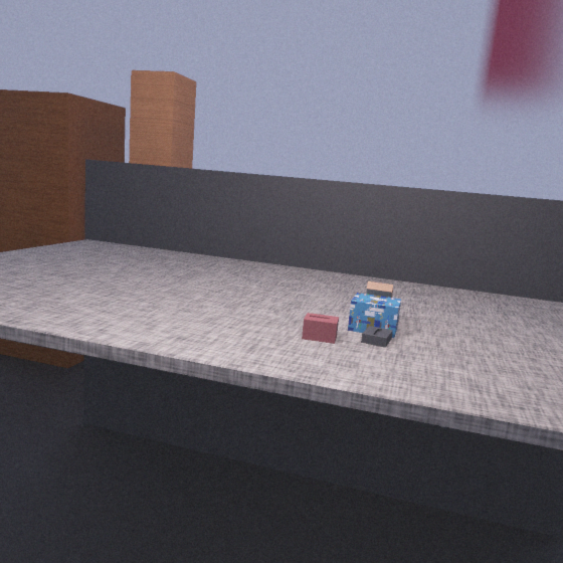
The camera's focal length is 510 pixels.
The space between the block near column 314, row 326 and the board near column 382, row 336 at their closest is 0.051 meters.
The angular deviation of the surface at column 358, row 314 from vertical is 0°.
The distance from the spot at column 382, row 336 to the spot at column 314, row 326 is 0.139 meters.
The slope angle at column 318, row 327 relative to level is 89°.
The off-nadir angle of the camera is 78°.
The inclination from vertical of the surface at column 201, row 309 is 90°.
